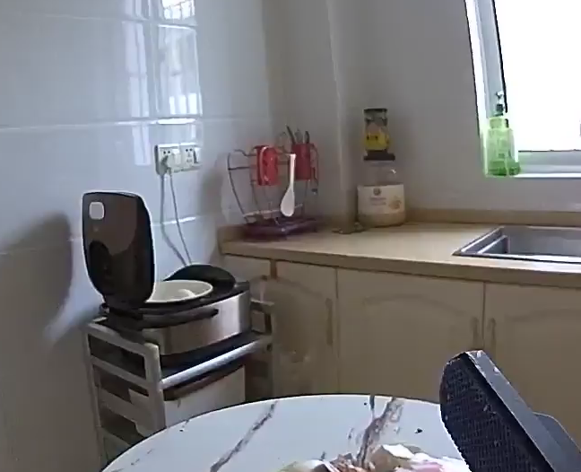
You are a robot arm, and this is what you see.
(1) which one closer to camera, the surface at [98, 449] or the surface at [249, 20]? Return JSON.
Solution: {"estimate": "surface at [98, 449]"}
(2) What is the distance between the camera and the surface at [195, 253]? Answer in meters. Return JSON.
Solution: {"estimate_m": 1.61}
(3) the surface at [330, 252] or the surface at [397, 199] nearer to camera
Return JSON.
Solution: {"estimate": "surface at [330, 252]"}
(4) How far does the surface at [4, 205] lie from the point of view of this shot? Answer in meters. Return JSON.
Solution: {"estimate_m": 1.16}
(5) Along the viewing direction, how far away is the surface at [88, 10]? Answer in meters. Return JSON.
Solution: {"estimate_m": 1.30}
